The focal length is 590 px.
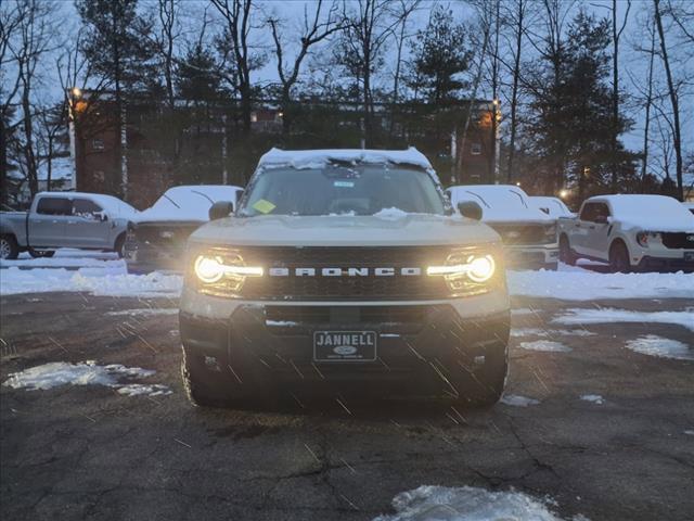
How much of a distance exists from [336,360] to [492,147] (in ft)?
108

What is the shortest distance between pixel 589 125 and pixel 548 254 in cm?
2544

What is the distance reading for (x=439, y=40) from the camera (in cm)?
3300

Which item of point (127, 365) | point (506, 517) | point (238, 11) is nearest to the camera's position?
point (506, 517)

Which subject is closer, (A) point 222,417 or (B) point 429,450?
(B) point 429,450

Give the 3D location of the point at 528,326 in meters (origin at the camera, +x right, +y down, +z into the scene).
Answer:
(2.13, 0.77, 6.88)

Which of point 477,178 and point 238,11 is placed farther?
point 477,178

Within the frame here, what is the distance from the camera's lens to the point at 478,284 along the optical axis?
11.4 ft

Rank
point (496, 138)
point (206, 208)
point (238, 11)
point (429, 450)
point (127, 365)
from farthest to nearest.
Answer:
point (496, 138) → point (238, 11) → point (206, 208) → point (127, 365) → point (429, 450)

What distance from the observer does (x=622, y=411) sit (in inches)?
156

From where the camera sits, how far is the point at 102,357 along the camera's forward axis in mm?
5406

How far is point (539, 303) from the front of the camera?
853cm

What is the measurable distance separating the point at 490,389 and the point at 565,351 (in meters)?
2.30

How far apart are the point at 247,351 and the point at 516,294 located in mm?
6950

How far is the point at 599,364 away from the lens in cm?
520

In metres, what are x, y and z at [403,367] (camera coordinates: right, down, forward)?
(0.32, 0.60, 3.31)

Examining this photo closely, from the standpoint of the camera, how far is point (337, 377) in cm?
332

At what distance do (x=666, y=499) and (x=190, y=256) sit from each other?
2.86m

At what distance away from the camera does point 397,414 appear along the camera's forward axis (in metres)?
3.87

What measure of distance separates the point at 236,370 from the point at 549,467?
5.82 ft

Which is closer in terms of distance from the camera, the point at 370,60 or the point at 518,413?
the point at 518,413

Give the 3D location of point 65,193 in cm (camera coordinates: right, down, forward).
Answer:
(-799, -189, 1666)

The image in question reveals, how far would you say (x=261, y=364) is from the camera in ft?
10.8
